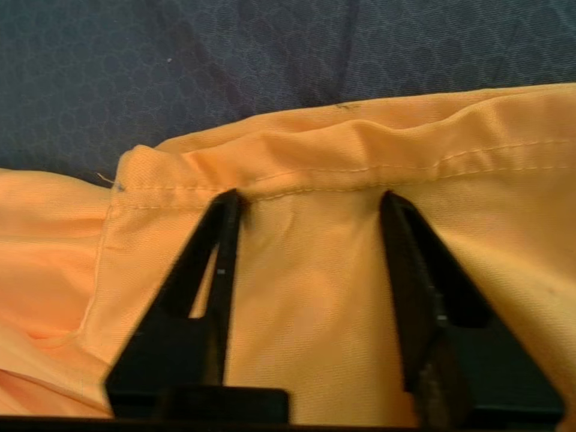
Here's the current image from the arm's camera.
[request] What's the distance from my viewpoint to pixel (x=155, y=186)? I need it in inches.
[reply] 4.6 in
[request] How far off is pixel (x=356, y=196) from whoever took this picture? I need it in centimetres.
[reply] 11.2 cm
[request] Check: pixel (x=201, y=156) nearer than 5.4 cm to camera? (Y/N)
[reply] N
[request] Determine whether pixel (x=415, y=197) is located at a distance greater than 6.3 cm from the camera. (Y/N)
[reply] Y
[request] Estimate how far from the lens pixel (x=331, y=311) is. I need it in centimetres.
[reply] 11.2 cm
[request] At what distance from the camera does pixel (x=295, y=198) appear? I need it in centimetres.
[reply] 11.3 cm
